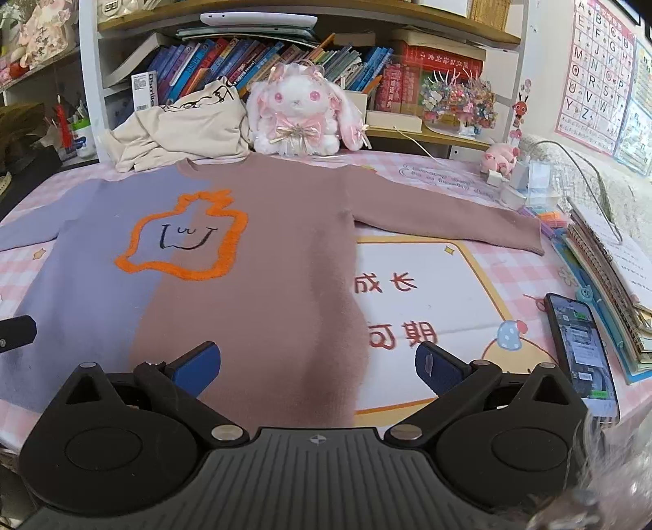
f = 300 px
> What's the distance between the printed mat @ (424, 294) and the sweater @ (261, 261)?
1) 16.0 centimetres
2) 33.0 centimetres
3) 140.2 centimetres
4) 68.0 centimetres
1) 16.0 centimetres
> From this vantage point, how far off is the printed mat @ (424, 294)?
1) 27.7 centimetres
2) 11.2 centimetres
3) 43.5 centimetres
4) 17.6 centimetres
1) 27.7 centimetres
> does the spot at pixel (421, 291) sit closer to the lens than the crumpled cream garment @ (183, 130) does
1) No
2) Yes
2) Yes
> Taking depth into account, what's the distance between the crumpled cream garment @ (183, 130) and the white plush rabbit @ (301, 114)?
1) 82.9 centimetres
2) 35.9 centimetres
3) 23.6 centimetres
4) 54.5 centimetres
3) 23.6 centimetres
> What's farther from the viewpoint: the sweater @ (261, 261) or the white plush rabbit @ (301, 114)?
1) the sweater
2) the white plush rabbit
2) the white plush rabbit
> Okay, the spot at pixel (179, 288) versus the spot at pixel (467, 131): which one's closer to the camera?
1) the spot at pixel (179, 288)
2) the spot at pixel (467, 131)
1) the spot at pixel (179, 288)
